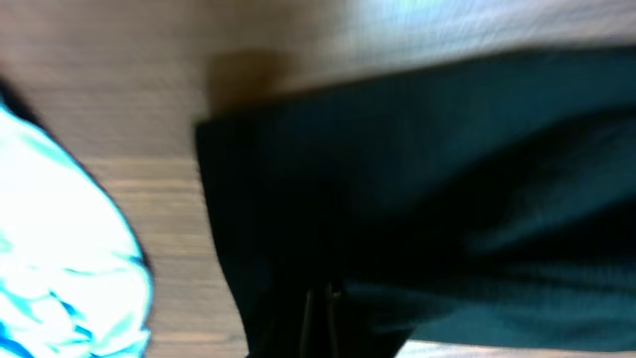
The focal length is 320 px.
Q1. Not the pixel distance, the real one: how far is pixel [113, 87] from pixel [32, 177] (cm)? Digits only.
A1. 7.2

Q2. Camera distance of pixel [618, 50] (cm)? Digits only.
A2. 12.5

Q3. Which sits closer to the camera, pixel [378, 19] or pixel [207, 132], in this frame?
A3. pixel [378, 19]

